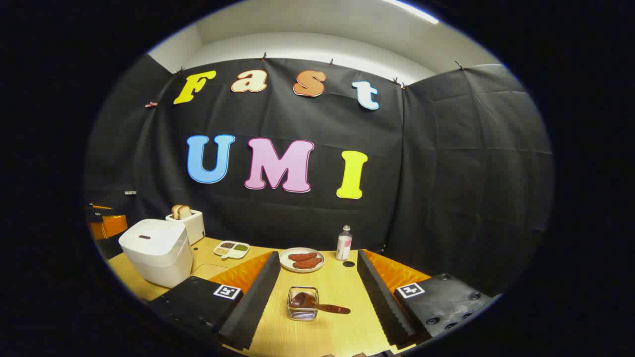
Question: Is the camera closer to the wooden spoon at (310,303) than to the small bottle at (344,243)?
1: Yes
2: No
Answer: 1

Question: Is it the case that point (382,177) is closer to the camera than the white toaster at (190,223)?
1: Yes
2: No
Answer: 2

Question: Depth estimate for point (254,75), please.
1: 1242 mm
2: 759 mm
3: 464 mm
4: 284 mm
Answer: 2

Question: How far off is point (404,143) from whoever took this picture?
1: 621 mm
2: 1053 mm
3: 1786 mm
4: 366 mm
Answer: 2

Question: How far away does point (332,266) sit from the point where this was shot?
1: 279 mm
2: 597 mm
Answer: 2

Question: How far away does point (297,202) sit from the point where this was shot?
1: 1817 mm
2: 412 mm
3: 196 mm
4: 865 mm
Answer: 4

